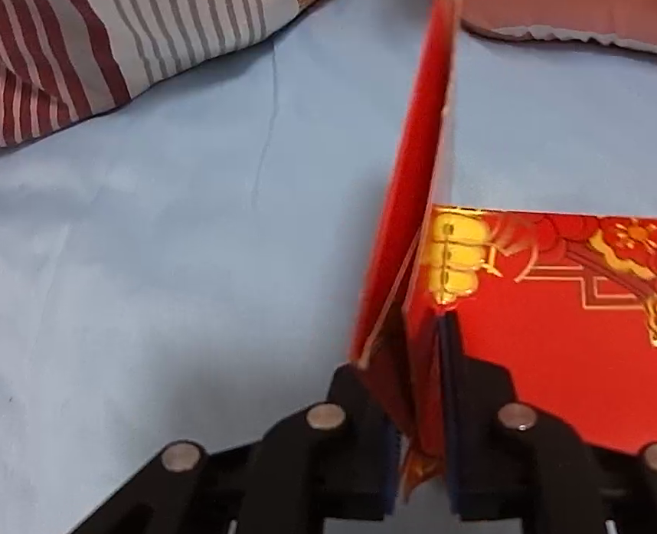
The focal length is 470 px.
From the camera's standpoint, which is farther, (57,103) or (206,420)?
(57,103)

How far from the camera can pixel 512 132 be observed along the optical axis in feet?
0.571

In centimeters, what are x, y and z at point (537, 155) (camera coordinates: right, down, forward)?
(8.1, -4.3, 16.6)

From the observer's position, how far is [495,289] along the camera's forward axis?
0.436 ft

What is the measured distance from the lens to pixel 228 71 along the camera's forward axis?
0.763ft

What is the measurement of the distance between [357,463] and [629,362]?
85 millimetres

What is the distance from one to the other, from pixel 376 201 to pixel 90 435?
134 mm

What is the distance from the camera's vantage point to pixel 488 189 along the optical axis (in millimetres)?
162

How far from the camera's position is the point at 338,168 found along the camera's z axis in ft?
0.594

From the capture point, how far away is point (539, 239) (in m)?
0.138

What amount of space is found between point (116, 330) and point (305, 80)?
0.469 feet

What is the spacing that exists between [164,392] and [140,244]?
6.3 cm

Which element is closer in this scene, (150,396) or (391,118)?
(150,396)

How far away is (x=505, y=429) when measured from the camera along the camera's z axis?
75 millimetres

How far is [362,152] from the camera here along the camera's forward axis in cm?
18.3

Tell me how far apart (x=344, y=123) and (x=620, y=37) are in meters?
0.148

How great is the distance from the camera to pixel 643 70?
0.183 m

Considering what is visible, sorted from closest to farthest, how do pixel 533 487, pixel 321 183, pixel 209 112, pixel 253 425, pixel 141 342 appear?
pixel 533 487, pixel 253 425, pixel 141 342, pixel 321 183, pixel 209 112

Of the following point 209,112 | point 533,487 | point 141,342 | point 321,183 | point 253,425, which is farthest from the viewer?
point 209,112

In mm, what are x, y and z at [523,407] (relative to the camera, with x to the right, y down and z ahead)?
(34, 27, 78)

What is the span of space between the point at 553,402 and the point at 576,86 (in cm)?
15.0

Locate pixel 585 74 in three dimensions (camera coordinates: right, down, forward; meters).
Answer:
(0.121, -0.092, 0.187)

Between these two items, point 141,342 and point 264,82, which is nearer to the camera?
point 141,342
